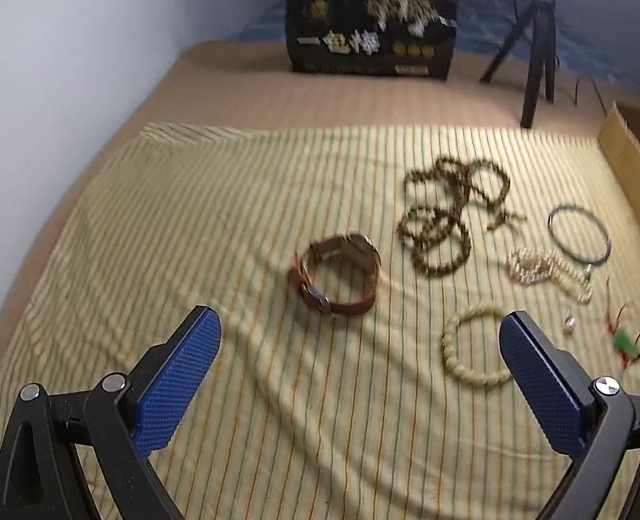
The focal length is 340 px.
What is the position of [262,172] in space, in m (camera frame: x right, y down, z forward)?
(-0.055, -0.081, 0.314)

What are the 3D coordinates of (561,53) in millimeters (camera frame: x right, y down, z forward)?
(570, -476, 551)

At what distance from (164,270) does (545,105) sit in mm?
525

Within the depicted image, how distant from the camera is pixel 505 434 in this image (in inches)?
6.67

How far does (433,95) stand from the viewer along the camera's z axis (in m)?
0.395

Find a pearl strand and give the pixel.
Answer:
(550, 271)

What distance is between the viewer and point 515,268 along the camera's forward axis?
233 millimetres

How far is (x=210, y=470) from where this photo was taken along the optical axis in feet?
0.569

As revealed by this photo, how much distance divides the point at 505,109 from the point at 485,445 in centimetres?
40.3

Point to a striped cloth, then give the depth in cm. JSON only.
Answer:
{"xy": [244, 209], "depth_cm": 28.7}

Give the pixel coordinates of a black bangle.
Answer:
(579, 234)

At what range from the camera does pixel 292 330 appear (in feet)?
0.739

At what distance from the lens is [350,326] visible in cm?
22.4

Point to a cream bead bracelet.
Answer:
[475,353]

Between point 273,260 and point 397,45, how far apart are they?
34.3cm

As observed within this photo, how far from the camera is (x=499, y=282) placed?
230mm

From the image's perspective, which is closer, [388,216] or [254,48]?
[388,216]

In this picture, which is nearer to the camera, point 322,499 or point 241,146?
point 322,499

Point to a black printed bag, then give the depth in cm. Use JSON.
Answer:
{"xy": [372, 28], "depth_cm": 37.9}

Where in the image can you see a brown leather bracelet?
[336,274]

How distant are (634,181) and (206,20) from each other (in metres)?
0.754

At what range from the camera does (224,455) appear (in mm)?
179

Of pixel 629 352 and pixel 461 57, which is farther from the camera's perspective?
pixel 461 57
